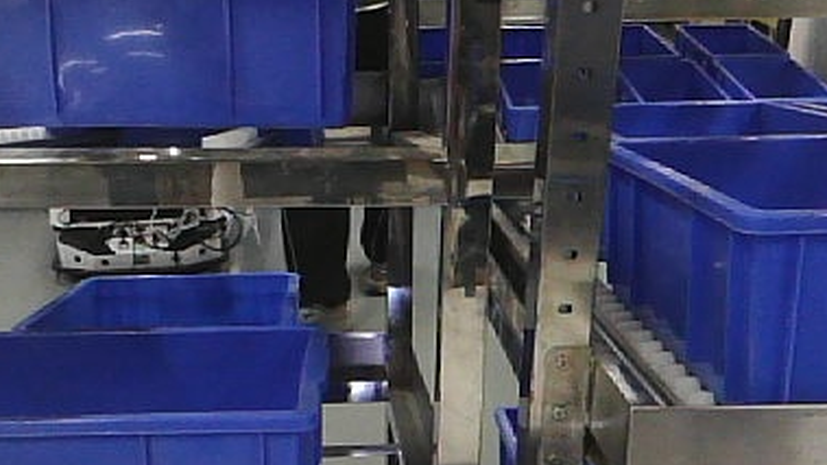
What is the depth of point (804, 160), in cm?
121.6
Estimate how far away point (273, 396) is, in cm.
125.0
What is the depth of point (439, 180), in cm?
83.1
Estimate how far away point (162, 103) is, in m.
1.188
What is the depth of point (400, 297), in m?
1.738
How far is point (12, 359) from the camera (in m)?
1.239
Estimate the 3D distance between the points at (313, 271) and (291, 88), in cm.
179.6
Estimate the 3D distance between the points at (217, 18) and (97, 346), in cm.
39.0
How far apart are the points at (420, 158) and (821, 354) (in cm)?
34.2
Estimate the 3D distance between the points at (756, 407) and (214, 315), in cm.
100.9
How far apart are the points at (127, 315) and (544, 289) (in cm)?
92.4
